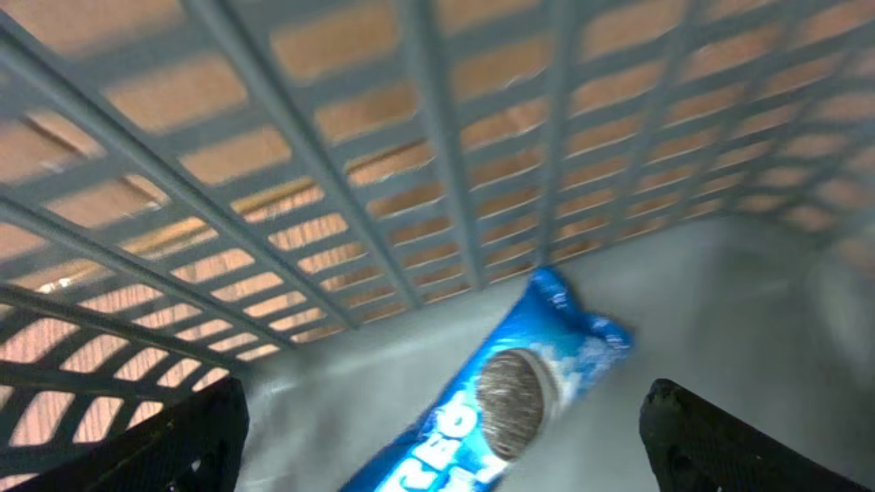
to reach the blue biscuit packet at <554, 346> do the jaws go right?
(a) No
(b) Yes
b
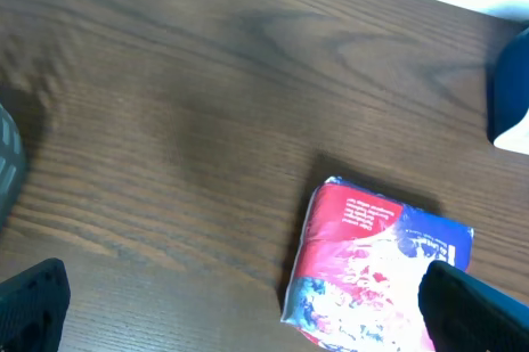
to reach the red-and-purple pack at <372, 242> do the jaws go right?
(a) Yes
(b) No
a
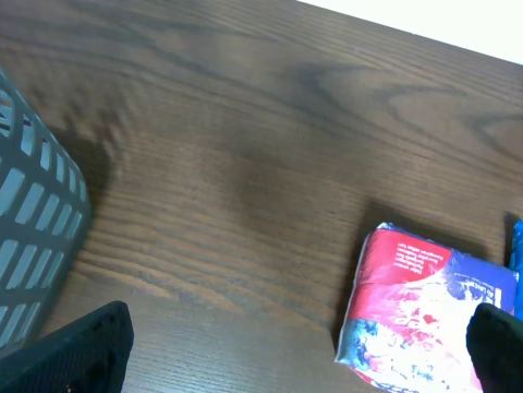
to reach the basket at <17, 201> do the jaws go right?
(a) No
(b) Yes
a
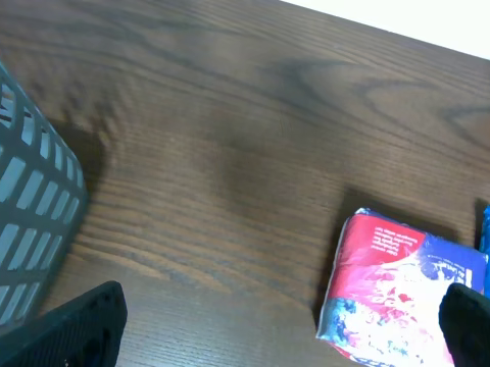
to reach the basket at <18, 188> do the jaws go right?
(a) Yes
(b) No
b
